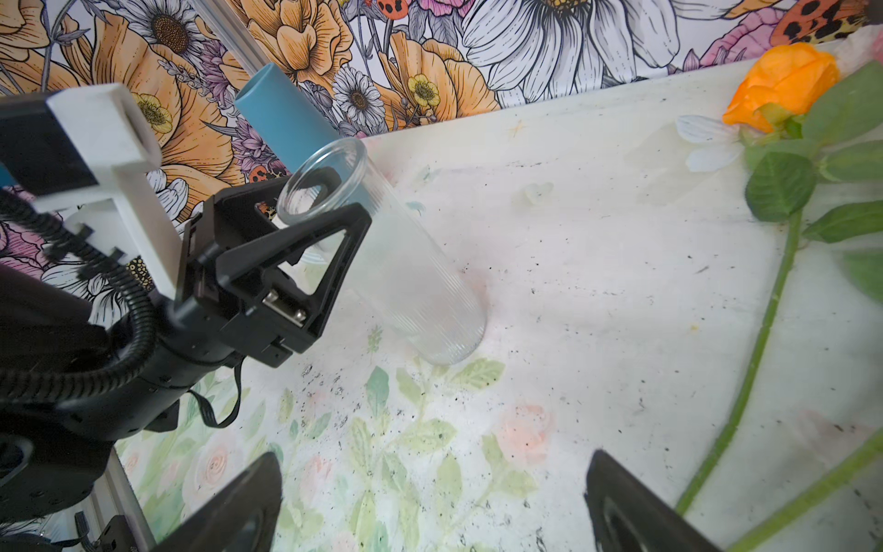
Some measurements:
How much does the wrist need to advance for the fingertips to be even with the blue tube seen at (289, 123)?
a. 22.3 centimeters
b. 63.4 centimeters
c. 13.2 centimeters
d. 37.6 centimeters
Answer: d
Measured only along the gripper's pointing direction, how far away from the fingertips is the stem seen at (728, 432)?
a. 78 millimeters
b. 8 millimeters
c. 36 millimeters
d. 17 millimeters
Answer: a
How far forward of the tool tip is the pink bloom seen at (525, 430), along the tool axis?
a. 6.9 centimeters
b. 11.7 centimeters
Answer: b
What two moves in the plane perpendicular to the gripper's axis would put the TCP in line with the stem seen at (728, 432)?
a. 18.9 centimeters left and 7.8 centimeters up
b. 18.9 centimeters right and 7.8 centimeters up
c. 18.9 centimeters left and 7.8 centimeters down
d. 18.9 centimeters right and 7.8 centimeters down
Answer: d
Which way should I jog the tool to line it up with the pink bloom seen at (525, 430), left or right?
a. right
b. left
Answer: a
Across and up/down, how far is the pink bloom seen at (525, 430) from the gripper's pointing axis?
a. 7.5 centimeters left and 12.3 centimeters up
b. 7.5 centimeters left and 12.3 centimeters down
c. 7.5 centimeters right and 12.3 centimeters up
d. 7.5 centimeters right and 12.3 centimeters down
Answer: d
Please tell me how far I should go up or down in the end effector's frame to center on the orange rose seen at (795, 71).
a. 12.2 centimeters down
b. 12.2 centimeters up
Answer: b
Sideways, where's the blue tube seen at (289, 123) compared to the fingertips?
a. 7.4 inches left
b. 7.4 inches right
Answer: a
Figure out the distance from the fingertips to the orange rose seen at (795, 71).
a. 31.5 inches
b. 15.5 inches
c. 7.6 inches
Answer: b
